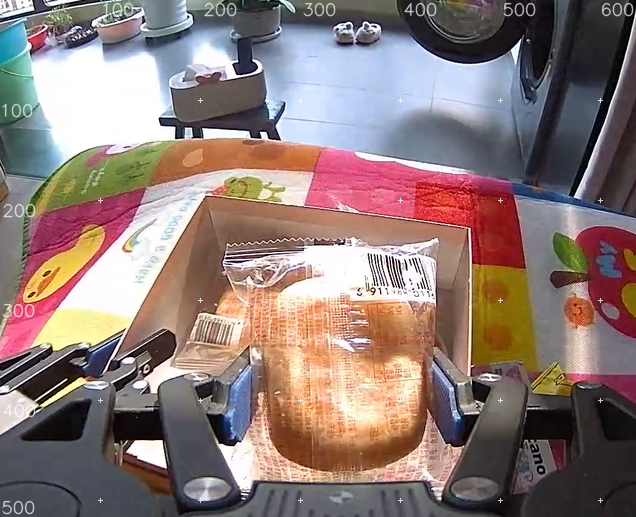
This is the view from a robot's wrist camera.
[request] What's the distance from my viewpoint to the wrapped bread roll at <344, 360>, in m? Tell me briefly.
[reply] About 0.131 m from the camera.
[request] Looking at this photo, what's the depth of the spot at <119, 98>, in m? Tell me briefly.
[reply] 1.808 m.
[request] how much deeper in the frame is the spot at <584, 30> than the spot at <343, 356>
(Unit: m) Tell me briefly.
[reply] Approximately 0.712 m.
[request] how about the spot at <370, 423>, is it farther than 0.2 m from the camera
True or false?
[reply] false
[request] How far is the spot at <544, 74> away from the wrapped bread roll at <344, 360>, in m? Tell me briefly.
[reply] About 1.368 m.
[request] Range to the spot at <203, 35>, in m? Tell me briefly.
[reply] I'd say 2.221 m.
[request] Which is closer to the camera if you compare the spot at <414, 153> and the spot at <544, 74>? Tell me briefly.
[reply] The spot at <544, 74>, I think.
